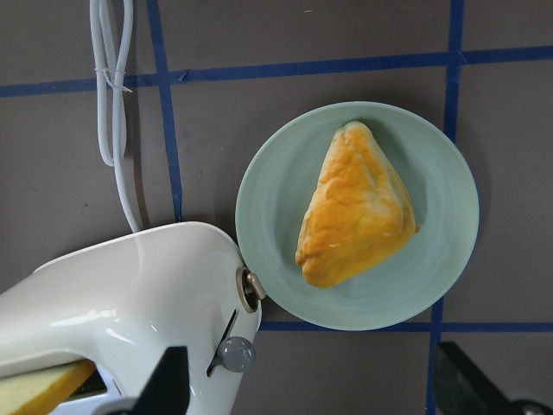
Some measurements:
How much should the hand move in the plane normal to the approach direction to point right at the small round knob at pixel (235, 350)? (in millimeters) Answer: 39 left, 38 down
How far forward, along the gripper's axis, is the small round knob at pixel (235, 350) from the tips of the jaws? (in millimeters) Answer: 86
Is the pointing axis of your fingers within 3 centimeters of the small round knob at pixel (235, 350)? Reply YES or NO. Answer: NO
